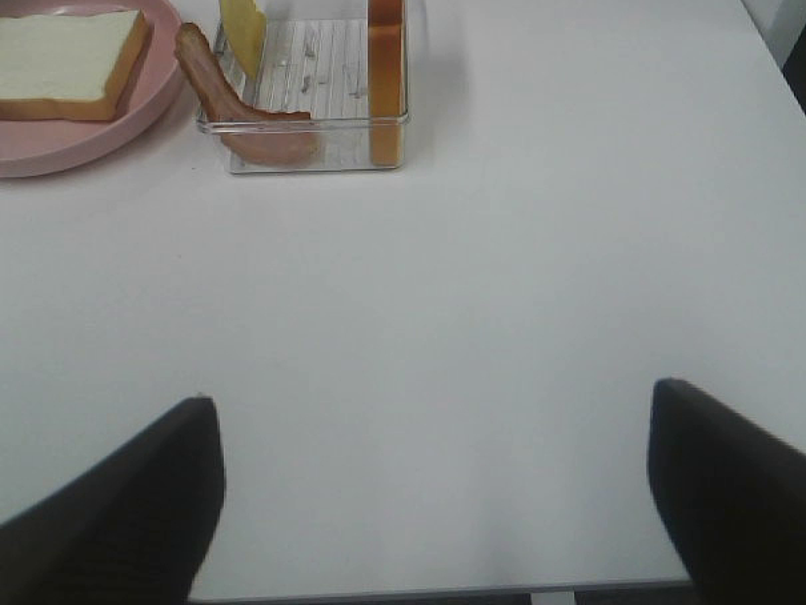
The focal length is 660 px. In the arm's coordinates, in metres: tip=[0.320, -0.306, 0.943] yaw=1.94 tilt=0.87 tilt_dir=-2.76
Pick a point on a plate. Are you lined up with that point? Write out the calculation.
Plate: at (36, 148)
Where the gripper would land if lowered vertically: (420, 558)
Gap right in the picture ~ -0.264 m
Gap up in the picture ~ 0.264 m
Picture right, in the arm's axes = (cos(yaw), sin(yaw)) = (cos(1.94), sin(1.94)) = (-0.361, 0.933)
Picture up, in the arm's axes = (-sin(yaw), cos(yaw)) = (-0.933, -0.361)
Move = gap right * picture right + gap up * picture up = -0.264 * (-0.361, 0.933) + 0.264 * (-0.933, -0.361) = (-0.151, -0.342) m
Goal = tip + move = (0.320, -0.306) + (-0.151, -0.342) = (0.169, -0.648) m
Length of the move = sqrt((-0.151)**2 + (-0.342)**2) = 0.374 m
Lined up (within 0.02 m)? 0.374 >= 0.02, so no
